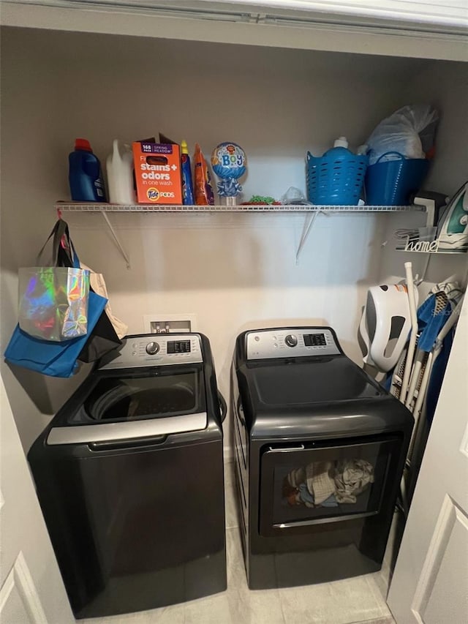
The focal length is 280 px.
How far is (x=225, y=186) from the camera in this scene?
1314 millimetres

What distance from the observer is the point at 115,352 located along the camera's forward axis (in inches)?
54.6

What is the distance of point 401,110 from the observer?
1.29m

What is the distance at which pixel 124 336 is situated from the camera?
1401 millimetres

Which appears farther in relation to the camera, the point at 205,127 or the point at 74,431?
the point at 205,127

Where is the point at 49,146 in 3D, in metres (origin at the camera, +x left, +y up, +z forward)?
(0.83, 0.75, 1.27)

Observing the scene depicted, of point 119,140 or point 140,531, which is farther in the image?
point 119,140

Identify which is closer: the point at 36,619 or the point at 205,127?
the point at 36,619

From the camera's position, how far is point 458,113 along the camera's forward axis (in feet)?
3.92

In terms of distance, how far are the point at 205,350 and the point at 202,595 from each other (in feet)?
3.54

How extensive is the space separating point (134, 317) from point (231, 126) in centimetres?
113

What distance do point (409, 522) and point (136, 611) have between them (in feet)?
3.94

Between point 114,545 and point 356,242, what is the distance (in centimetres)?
184

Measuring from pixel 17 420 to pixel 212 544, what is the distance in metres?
0.91

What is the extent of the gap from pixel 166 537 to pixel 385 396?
3.27 feet

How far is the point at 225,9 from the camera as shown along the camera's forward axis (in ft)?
2.05

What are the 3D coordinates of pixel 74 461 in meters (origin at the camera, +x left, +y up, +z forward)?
(0.51, -0.48, 0.91)

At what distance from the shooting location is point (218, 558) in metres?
1.17

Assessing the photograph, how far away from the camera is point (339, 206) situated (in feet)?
4.18

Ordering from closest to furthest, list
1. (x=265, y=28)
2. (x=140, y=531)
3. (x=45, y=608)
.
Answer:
(x=265, y=28), (x=45, y=608), (x=140, y=531)

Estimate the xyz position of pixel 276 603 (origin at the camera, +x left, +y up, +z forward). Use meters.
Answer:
(-0.18, -1.28, 1.24)

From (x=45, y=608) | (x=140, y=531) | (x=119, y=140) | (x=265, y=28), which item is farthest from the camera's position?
(x=119, y=140)

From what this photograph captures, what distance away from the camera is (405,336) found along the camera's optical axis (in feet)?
4.20
